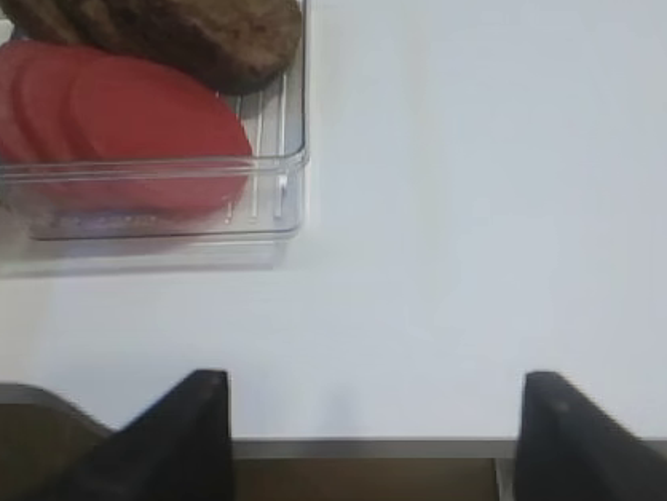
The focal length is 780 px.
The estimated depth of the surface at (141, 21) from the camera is 36.6 centimetres.
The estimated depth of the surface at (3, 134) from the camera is 32.2 centimetres.
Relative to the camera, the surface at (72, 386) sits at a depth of 30.5 centimetres.
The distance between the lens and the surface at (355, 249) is 34.2 centimetres.
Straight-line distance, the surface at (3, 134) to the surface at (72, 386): 10.4 centimetres.
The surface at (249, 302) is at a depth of 32.6 centimetres.
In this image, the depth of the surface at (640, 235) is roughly 34.0 centimetres.
